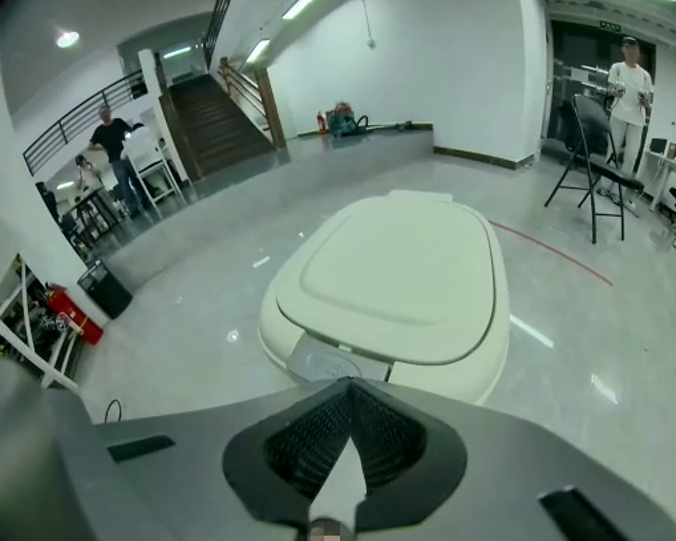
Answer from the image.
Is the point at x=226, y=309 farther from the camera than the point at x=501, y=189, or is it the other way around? the point at x=501, y=189
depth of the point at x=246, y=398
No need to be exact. 47cm
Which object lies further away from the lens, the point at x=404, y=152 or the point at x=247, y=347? the point at x=404, y=152
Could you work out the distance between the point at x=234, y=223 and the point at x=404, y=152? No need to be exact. 179cm
